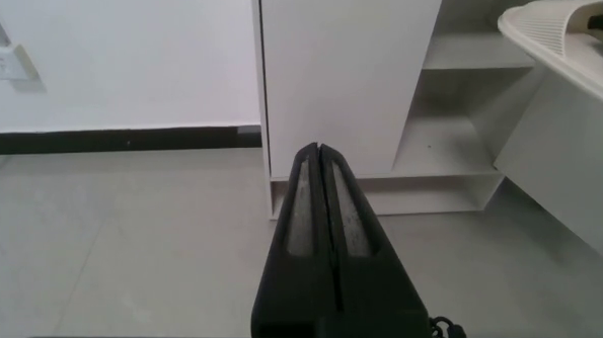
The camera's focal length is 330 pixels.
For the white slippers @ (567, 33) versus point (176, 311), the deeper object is point (176, 311).
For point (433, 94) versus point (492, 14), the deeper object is point (433, 94).
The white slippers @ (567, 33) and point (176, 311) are 643 mm apart.
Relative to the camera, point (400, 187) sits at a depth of 739 mm.
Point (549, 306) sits 590 mm from the camera.
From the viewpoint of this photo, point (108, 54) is 670 mm away.
